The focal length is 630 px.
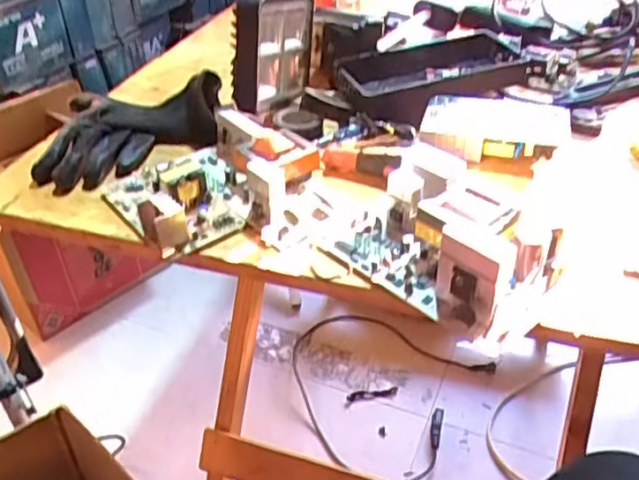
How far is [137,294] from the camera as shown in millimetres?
1171

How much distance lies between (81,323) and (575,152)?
0.921 m

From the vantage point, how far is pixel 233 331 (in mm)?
848

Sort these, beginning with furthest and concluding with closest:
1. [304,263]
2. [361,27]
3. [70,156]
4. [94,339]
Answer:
[94,339], [361,27], [70,156], [304,263]

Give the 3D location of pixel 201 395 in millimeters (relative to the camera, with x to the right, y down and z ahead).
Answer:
(-192, 253, 1023)

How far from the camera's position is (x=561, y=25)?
73.3cm

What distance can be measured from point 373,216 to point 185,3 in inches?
46.86

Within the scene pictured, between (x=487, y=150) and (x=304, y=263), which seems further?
(x=487, y=150)

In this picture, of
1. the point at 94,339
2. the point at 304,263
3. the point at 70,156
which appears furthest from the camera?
the point at 94,339

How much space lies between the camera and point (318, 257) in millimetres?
451

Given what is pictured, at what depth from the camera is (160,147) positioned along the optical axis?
57.1 cm

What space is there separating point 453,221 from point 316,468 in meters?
0.512

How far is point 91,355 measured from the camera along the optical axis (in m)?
1.154

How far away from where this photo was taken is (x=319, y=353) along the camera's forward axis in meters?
1.121

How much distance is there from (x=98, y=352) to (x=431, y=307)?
90.6 cm

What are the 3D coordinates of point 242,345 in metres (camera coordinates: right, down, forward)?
(-0.105, 0.143, 0.852)

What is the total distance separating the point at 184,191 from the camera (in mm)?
488

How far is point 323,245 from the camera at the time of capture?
46.2 centimetres

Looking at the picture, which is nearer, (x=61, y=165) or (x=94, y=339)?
(x=61, y=165)

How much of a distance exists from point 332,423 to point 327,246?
602 millimetres

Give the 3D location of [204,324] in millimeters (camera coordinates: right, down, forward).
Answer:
(-219, 160, 1194)

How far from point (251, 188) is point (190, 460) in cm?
64.5

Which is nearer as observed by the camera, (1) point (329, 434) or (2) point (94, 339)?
(1) point (329, 434)
